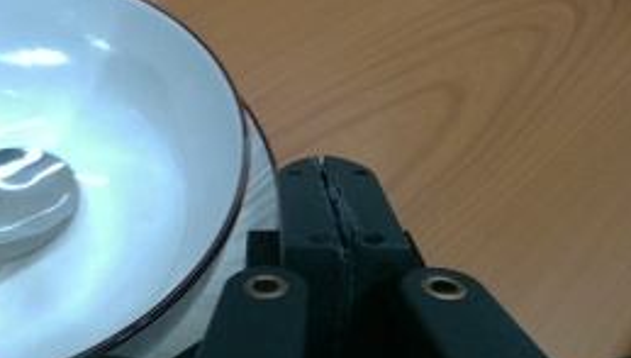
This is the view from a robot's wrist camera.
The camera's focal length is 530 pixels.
Q: In this picture, how far from the camera is the point at (376,308)?
A: 8.1 centimetres
B: 13.4 centimetres
A: A
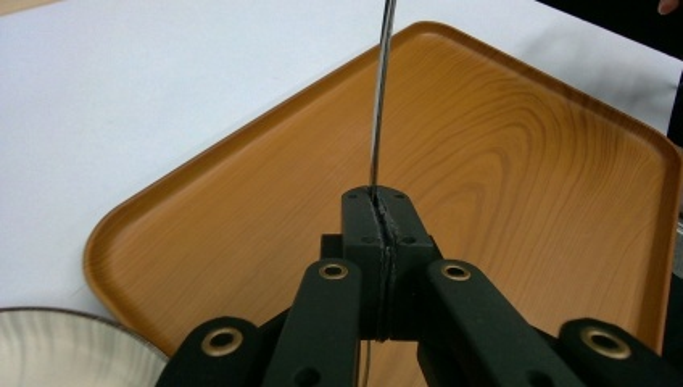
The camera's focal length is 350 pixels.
Q: In this picture, how far from the camera is the point at (218,58)?
A: 29.9 centimetres
B: 8.4 centimetres
C: 15.8 centimetres
D: 56.4 centimetres
A: A
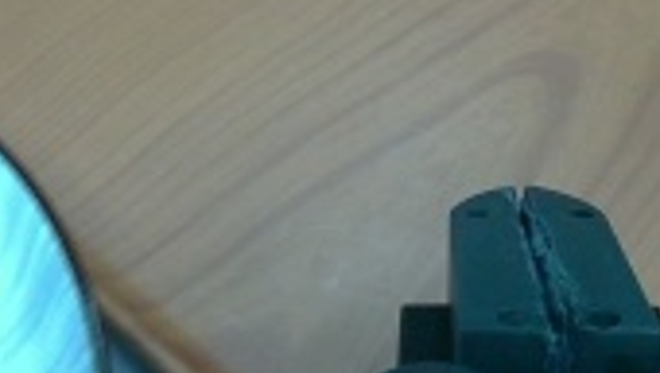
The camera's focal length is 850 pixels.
Q: In this picture, how far from the camera is the tray at (634,33)?
A: 10.2 centimetres
B: 20.9 centimetres
C: 14.6 centimetres
A: B
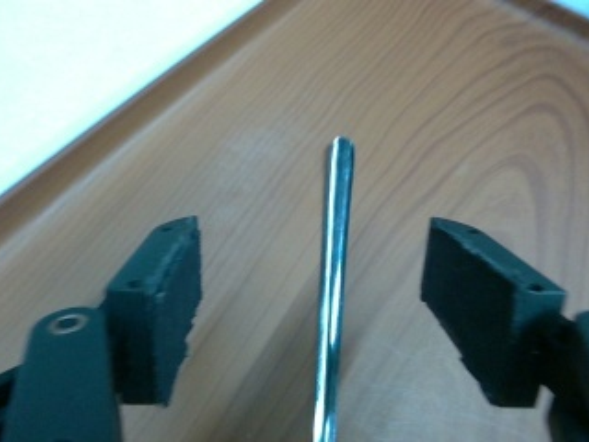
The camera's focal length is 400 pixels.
Q: In this picture, how far from the camera is the point at (37,127)?
A: 9.0 centimetres
B: 26.2 centimetres
C: 44.6 centimetres
D: 15.4 centimetres
A: D
